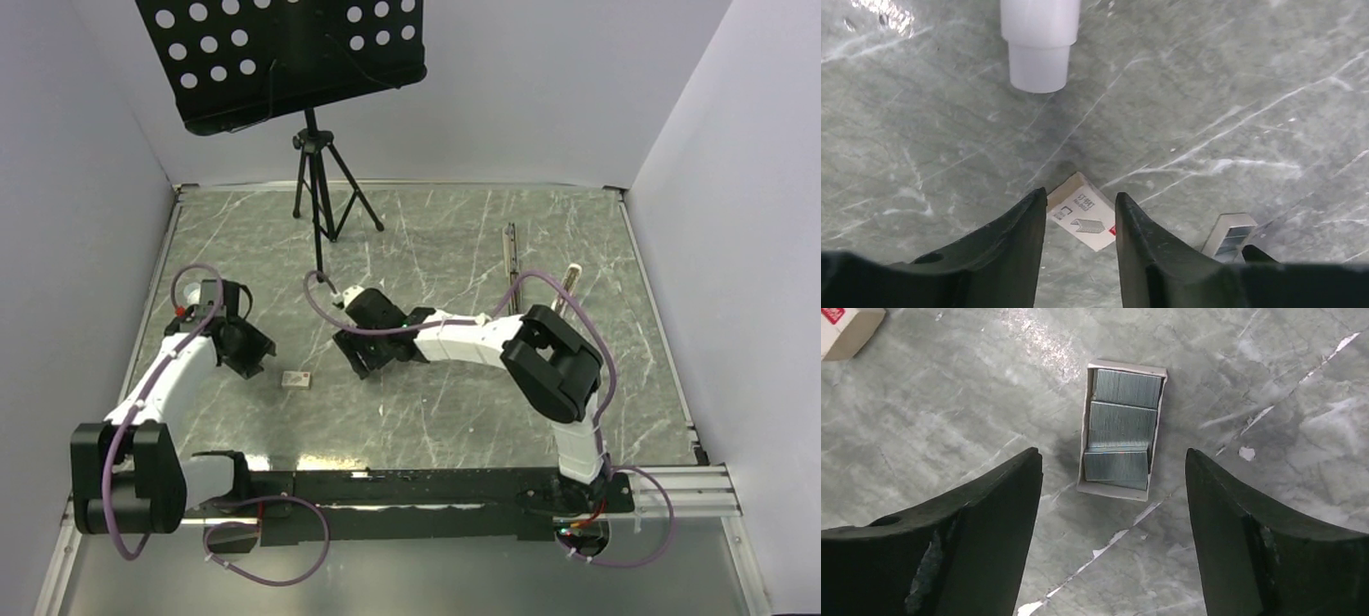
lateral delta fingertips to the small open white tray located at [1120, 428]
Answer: right by 0.3 cm
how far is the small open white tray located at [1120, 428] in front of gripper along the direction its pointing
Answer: 1.3 cm
